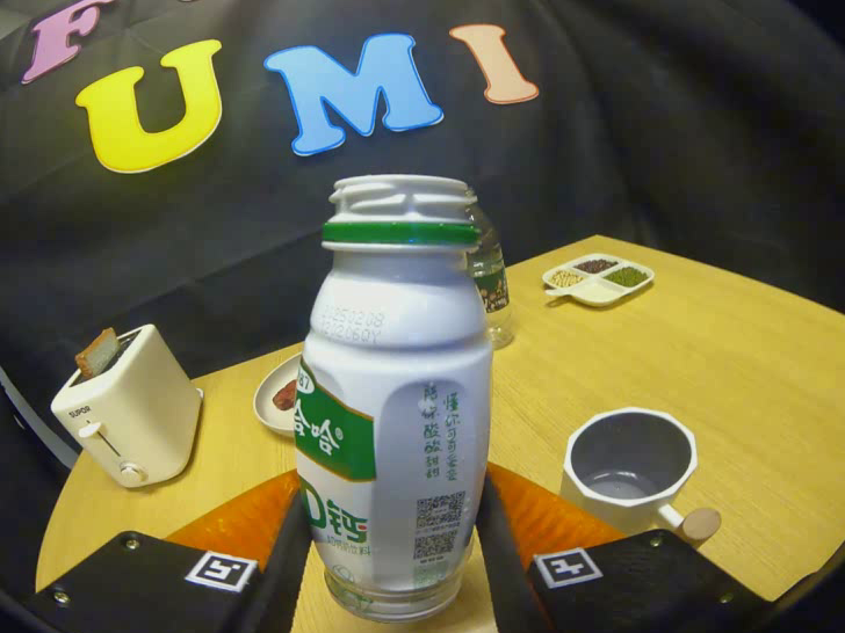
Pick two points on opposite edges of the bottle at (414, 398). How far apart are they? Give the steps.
Physical span ≈ 4.8 cm
Opposite edges: (298, 394), (489, 401)
Span in the image = √((489 - 298)² + (401 - 394)²) = 191 px
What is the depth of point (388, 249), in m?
0.082
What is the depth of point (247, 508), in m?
0.095
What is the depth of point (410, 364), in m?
0.081
